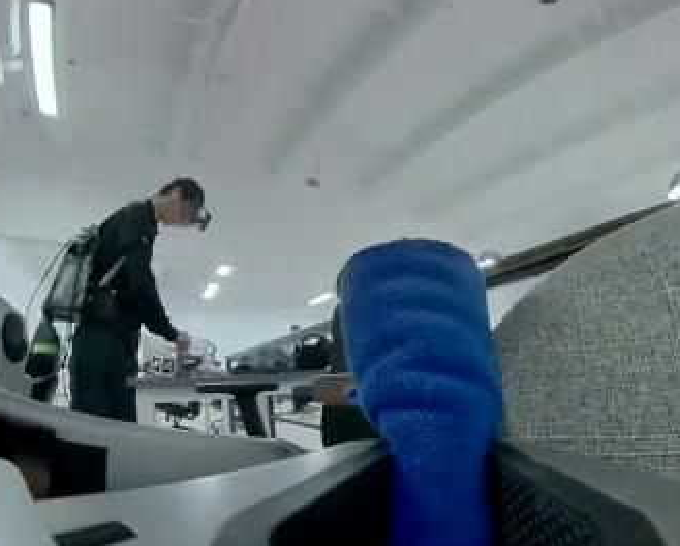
[request] From where the camera stands, is pixel (453, 44) or pixel (430, 77) closer?
[reply] pixel (453, 44)
[request] What distance is pixel (366, 139) from the camera at? Answer in feet.
[reply] 13 feet
[request] Pixel (335, 195) vs pixel (435, 429): is the first one nearer the camera? Reply YES or NO.
[reply] NO
